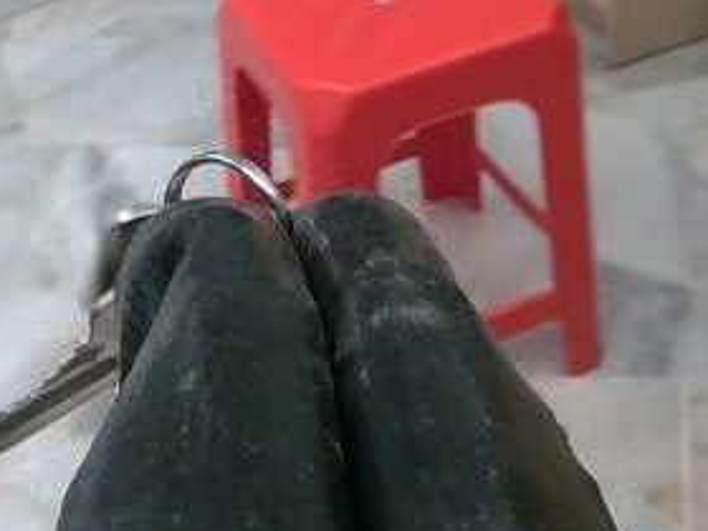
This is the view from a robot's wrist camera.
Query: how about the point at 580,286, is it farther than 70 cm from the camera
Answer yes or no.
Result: yes
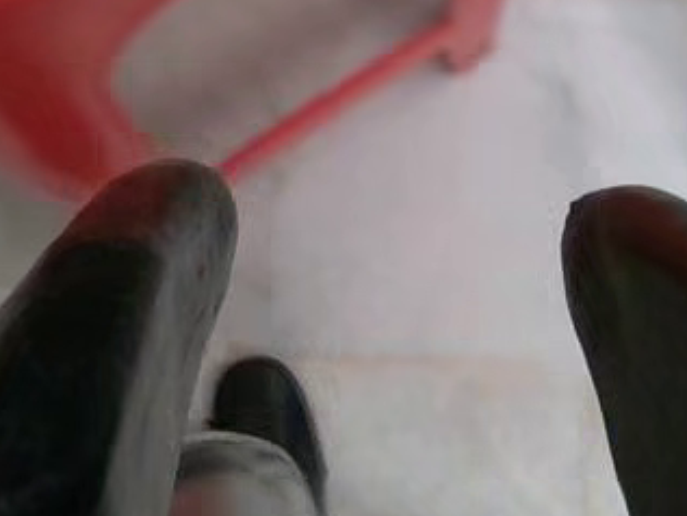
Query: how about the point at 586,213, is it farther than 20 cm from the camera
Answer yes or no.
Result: no
